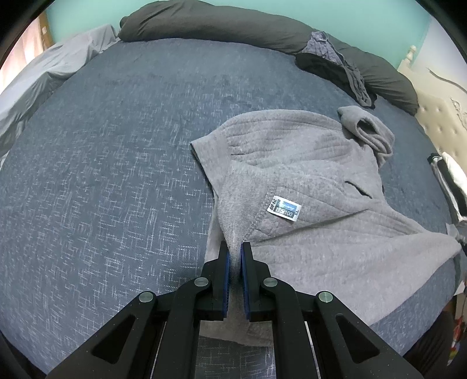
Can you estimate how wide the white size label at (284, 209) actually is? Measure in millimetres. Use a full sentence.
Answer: The width across the white size label at (284, 209) works out to 17 millimetres.
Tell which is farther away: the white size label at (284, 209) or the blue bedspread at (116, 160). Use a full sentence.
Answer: As for the white size label at (284, 209) and the blue bedspread at (116, 160), the farther away is the blue bedspread.
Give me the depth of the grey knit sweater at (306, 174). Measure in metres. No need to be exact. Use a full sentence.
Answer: The camera sees the grey knit sweater at (306, 174) at a depth of 0.17 metres.
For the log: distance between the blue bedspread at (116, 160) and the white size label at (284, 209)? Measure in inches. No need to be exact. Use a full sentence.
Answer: Measured in 3D, the distance from the blue bedspread at (116, 160) to the white size label at (284, 209) is 9 inches.
